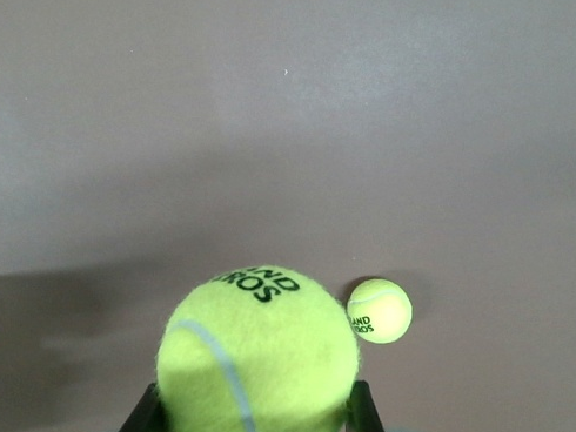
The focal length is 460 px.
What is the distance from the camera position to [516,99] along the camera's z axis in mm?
467

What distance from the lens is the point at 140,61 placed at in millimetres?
454

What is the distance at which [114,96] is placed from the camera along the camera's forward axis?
0.461 metres

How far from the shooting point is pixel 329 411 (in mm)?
132

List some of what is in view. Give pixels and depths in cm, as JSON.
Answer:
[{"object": "yellow-green tennis ball", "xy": [256, 375], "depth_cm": 12.5}]

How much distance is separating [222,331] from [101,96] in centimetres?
40.1

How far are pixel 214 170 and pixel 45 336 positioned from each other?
27.7 cm

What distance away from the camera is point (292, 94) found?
0.463m

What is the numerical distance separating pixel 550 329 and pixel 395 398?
198 mm

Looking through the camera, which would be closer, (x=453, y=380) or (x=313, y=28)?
(x=313, y=28)

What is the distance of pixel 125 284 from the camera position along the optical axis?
502mm

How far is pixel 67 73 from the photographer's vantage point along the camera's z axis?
0.455 metres

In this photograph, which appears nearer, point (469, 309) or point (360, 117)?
point (360, 117)

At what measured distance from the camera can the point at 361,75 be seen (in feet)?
1.509

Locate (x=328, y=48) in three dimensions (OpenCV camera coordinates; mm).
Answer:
(40, -165, 454)

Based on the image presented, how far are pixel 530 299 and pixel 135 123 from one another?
47.5cm

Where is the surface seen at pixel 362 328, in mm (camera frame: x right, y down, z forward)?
(76, 115, 461)

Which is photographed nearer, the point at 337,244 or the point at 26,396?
the point at 337,244
